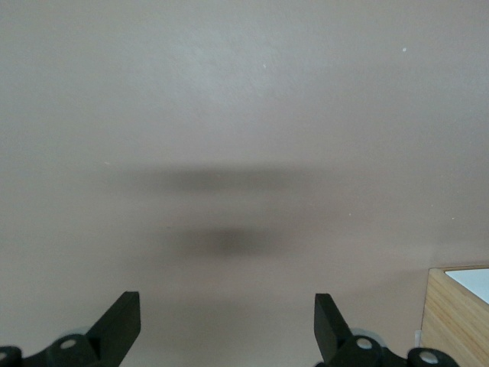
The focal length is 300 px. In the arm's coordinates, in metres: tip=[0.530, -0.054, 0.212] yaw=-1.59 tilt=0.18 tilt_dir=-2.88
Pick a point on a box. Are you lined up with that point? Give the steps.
Box: pixel (458, 318)
Where the gripper would land: (229, 191)
Offset right in the picture ≈ 0.285 m
Offset up in the picture ≈ -0.161 m
Picture right, in the arm's axes = (cos(yaw), sin(yaw)) = (cos(-1.59), sin(-1.59)) = (-0.019, -1.000)
Picture up, in the arm's axes = (-sin(yaw), cos(yaw)) = (1.000, -0.019)
Move = offset right × picture right + offset up × picture up = 0.285 × (-0.019, -1.000) + (-0.161) × (1.000, -0.019) = (-0.166, -0.282) m
New position = tip + move = (0.530, -0.054) + (-0.166, -0.282) = (0.364, -0.336) m
Distance to move = √((-0.166)² + (-0.282)²) = 0.327 m
Lined up (within 0.02 m)? 0.327 ≥ 0.02, so no
